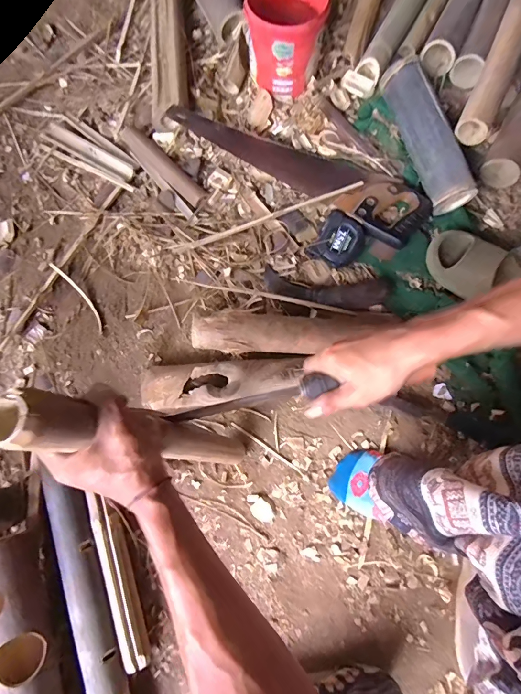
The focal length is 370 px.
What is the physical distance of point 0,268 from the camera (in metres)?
0.69

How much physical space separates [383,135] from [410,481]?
2.150 ft

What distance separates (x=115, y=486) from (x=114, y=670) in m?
0.38

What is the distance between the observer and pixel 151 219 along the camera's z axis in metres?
0.69

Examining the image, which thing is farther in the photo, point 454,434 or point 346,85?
point 346,85

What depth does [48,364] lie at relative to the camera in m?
0.62

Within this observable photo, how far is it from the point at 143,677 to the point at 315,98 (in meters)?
1.01

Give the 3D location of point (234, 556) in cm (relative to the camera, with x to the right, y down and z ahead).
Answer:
(-4.1, 33.0, 55.4)

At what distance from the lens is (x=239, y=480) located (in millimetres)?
579

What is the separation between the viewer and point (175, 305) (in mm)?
659

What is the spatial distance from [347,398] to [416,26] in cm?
84.3

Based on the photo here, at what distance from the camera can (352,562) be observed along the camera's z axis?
0.55 m

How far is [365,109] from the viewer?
737 mm

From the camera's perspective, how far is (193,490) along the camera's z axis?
575 mm

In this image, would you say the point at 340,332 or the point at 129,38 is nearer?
the point at 340,332

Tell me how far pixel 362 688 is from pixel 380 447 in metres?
0.32

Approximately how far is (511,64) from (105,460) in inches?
35.55

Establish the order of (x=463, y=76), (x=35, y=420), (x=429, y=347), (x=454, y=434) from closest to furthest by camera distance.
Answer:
(x=35, y=420)
(x=429, y=347)
(x=454, y=434)
(x=463, y=76)

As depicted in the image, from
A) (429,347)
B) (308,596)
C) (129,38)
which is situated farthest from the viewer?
(129,38)

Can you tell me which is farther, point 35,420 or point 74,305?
point 74,305

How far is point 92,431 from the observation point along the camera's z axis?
0.29 m

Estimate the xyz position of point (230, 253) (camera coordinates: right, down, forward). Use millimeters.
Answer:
(-53, -164, 661)

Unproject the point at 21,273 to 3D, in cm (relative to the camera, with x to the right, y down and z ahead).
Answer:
(-44.4, -13.4, 68.3)
